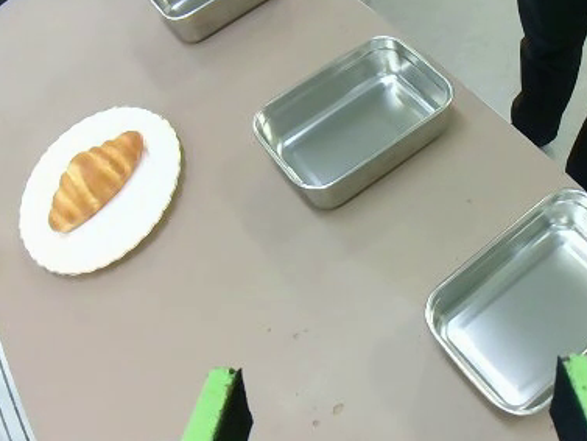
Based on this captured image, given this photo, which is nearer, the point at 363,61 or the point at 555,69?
the point at 363,61

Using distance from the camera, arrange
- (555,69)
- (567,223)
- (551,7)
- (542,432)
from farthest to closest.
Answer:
(555,69), (551,7), (567,223), (542,432)

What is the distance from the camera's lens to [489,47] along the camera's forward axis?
1.798 metres

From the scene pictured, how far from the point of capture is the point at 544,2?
0.993 m

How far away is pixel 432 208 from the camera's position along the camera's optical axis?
531 millimetres

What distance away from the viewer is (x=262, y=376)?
497mm

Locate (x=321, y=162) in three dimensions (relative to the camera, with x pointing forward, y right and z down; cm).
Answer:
(58.5, 2.9, -6.0)

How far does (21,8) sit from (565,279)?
0.996 m

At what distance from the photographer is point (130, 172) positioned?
2.075ft

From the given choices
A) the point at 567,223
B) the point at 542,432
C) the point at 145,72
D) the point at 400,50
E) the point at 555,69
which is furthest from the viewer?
the point at 555,69

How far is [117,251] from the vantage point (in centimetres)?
58.2

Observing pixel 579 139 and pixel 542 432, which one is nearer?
pixel 542 432

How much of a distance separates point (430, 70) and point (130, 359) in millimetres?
421

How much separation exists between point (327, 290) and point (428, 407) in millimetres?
143

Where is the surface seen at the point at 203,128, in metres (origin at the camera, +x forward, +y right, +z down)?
(0.654, -0.108, -0.108)

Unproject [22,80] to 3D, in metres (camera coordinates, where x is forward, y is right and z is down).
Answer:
(0.808, -0.436, -0.218)

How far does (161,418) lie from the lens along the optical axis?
501 mm

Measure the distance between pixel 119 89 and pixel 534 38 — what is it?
89.6 cm

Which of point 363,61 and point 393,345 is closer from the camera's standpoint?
point 393,345

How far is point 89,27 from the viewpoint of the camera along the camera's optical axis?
0.823 meters

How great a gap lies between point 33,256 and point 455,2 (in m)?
1.825

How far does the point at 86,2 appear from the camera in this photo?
0.862m

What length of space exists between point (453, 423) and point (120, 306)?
1.149 ft
